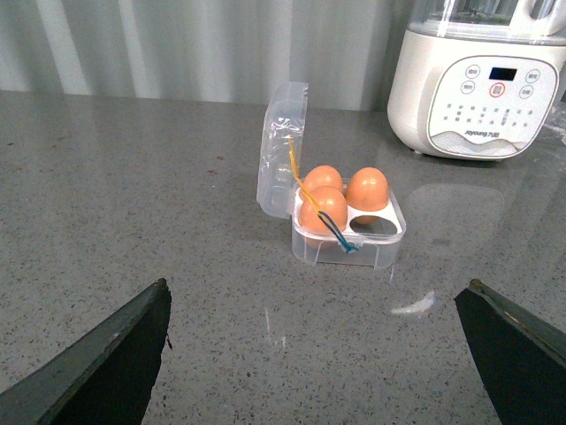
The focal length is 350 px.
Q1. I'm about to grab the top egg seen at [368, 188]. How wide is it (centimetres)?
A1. Approximately 3.9 cm.

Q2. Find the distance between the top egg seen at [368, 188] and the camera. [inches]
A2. That's 13.1 in.

